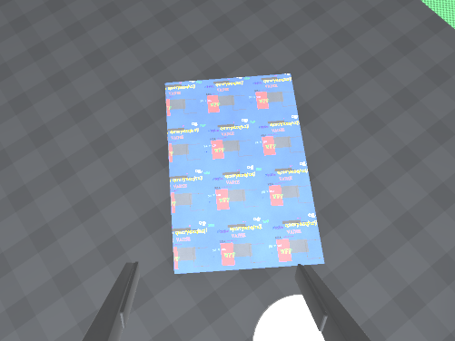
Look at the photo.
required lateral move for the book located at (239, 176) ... right
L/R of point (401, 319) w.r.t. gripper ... right
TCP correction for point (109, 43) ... left by 125 mm and up by 106 mm
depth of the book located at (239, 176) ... 284 mm
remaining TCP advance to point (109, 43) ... 312 mm
